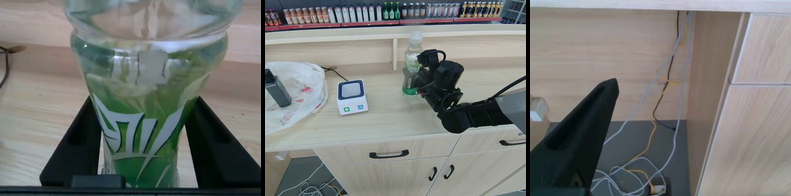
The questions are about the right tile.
Operator: how far is the surface at <738, 99> from the cabinet at pixel <608, 56> in real life
I need it in inches. Digits only.
Robot: 28.8
Operator: Say the depth of the surface at <786, 160>. I need it in inches. Digits only.
Robot: 23.2
Operator: Distance of the cabinet at pixel <608, 56> from the lens? I need it in inches. Digits only.
Robot: 39.3
